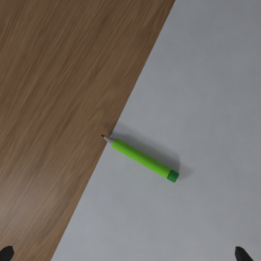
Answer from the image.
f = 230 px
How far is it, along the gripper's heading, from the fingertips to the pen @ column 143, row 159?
0.11 m forward.

